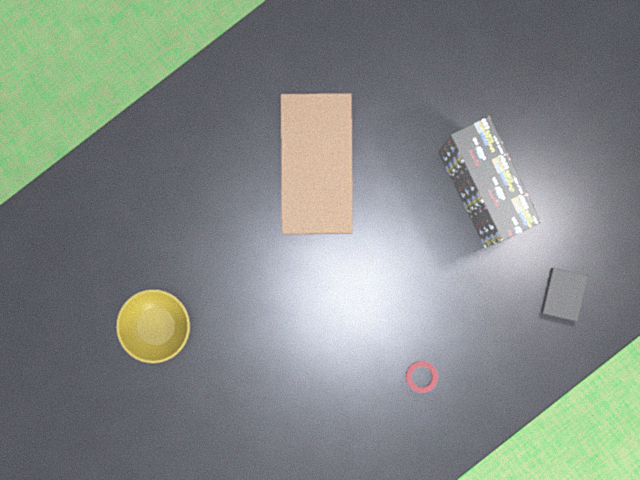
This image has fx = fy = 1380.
> what is distance of the bowl at x=153, y=326 to the camera
1. 13.9ft
2. 28.2ft
3. 6.9ft
4. 3.4ft
3
> I'm wondering how far the bowl at x=153, y=326 is from the spot at pixel x=138, y=309. In feet, please.
0.1ft.
> How far into the scene is the block at x=564, y=294, counting from the camera?
1. 6.8ft
2. 3.5ft
3. 1.8ft
1
> Can you estimate how far the block at x=564, y=294 is from the spot at pixel x=79, y=306?
1. 14.0ft
2. 7.8ft
3. 2.4ft
4. 4.3ft
3
> How distant is the spot at pixel x=349, y=264 from the box at x=488, y=183?
1. 0.5ft
2. 1.0ft
2
> i need the depth for the box at x=488, y=183
1. 13.7ft
2. 6.2ft
3. 2.9ft
4. 29.9ft
2
> Could you work out the distance between the spot at pixel x=583, y=10 and the spot at pixel x=398, y=201?
1. 1.4ft
2. 13.8ft
3. 6.3ft
4. 2.9ft
1
> Find the depth of the spot at pixel x=79, y=306.
1. 12.9ft
2. 6.9ft
3. 24.0ft
4. 3.7ft
2
